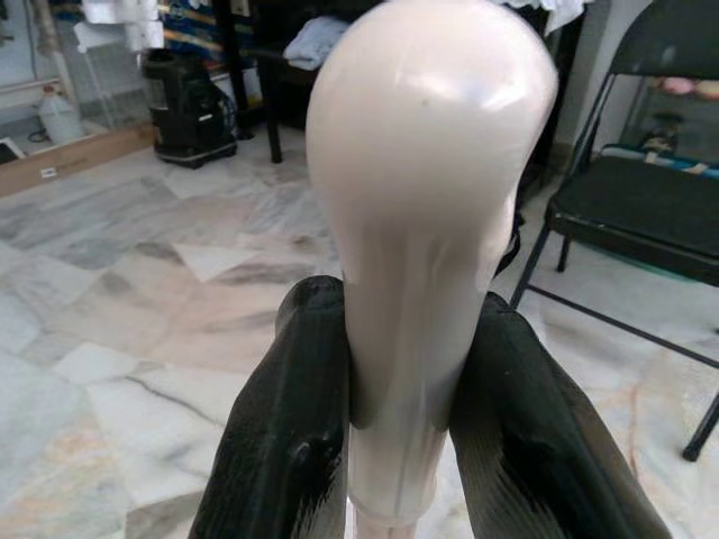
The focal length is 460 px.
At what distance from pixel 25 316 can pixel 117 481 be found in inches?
23.87

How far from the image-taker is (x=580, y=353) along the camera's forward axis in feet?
3.522

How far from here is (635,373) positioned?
1.026m

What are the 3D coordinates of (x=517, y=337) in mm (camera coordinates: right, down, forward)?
(24, 11, 70)

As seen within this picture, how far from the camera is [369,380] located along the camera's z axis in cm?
7.4

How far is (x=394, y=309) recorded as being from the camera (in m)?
0.063

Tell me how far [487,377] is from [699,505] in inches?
40.36

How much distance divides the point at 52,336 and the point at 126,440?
413 mm

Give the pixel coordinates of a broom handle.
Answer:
(433, 168)

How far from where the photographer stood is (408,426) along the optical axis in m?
0.080

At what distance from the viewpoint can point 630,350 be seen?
1.080 meters

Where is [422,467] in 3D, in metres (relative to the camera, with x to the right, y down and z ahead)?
(0.013, 0.041, 0.094)

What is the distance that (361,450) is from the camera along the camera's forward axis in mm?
91

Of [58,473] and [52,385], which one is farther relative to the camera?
[52,385]

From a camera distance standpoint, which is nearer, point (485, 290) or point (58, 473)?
point (485, 290)

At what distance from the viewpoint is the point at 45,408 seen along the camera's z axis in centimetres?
97.1

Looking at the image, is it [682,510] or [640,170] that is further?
[640,170]

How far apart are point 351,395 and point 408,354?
1.9cm
